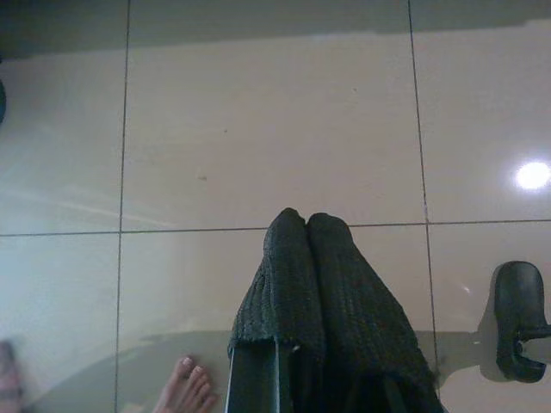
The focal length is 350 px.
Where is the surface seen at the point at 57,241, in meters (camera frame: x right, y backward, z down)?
(-0.460, -0.719, 0.071)

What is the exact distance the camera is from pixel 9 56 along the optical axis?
0.856 metres

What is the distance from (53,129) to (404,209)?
0.775 meters

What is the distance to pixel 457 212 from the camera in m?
0.627

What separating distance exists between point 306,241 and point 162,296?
66.4cm

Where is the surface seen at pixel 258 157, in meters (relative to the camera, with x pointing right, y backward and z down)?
(-0.039, -0.681, -0.098)

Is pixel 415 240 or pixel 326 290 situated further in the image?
pixel 415 240

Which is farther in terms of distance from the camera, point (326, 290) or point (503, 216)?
point (503, 216)

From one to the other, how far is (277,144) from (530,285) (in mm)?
500

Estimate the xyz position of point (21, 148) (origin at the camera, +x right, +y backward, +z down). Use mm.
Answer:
(-586, -789, -135)

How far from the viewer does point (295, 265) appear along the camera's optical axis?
7.1cm

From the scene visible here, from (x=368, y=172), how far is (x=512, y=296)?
0.317m

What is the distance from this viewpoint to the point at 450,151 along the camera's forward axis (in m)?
0.637

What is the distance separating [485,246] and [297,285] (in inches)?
26.15

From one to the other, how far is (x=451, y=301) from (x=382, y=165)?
27.2 centimetres

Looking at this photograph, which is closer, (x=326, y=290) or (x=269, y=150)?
(x=326, y=290)

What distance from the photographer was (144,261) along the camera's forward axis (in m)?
0.691

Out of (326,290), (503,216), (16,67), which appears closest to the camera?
(326,290)

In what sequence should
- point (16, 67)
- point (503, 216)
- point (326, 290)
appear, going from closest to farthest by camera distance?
1. point (326, 290)
2. point (503, 216)
3. point (16, 67)

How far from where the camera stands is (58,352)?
69.6 cm

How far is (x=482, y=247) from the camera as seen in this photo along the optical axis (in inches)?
24.36

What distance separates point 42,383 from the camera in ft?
2.278

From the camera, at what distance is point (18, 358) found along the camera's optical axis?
27.62 inches
